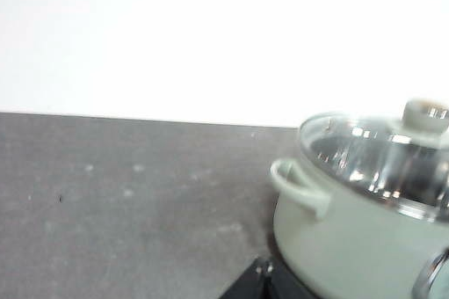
(1) Should the robot shift its gripper right or left to close the space between the gripper and the pot seen at (401, 219)?
Solution: right
(2) Is it true that advancing the gripper 12cm would make its fingertips overshoot the pot seen at (401, 219)? (Y/N)
Solution: N
